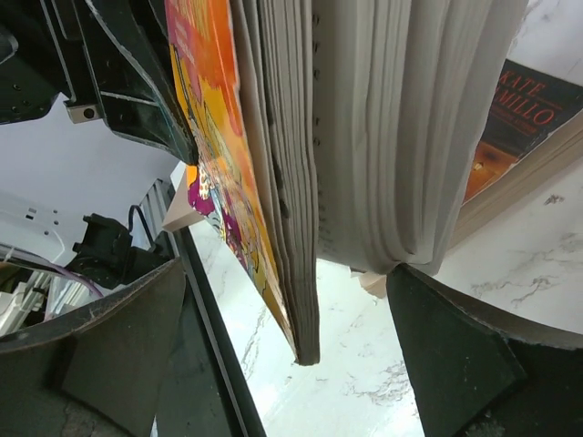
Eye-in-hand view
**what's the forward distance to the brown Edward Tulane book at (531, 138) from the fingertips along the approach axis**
11 centimeters.

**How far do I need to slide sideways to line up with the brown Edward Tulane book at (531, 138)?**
16 centimeters to the right.

